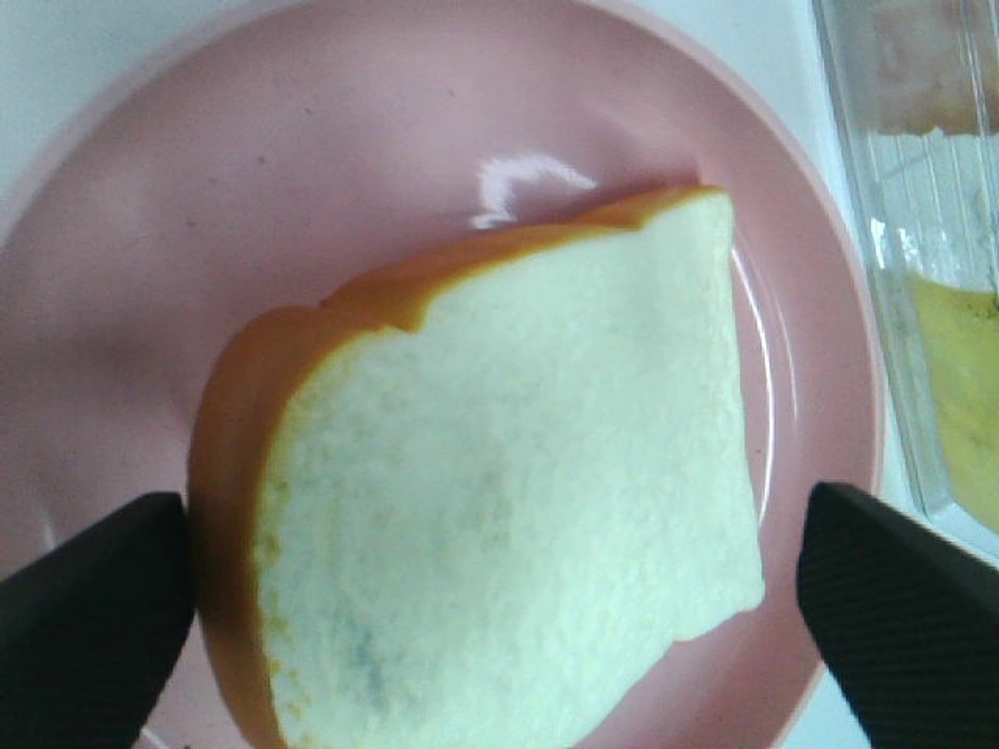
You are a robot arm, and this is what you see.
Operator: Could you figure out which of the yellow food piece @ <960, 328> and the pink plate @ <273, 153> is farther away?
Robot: the yellow food piece
